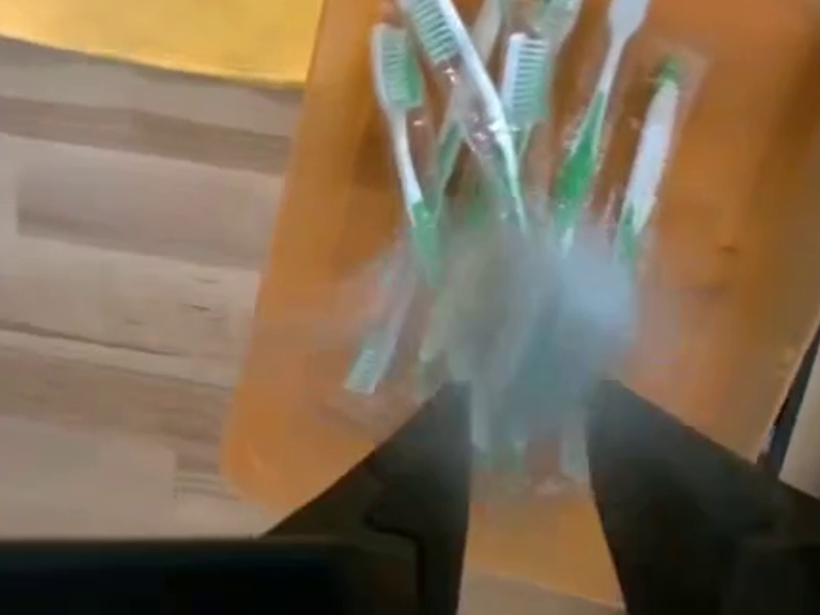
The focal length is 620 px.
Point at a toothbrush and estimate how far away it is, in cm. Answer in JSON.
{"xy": [654, 144], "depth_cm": 24.9}
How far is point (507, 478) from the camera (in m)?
0.259
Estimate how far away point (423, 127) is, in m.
0.235
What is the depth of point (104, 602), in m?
0.035
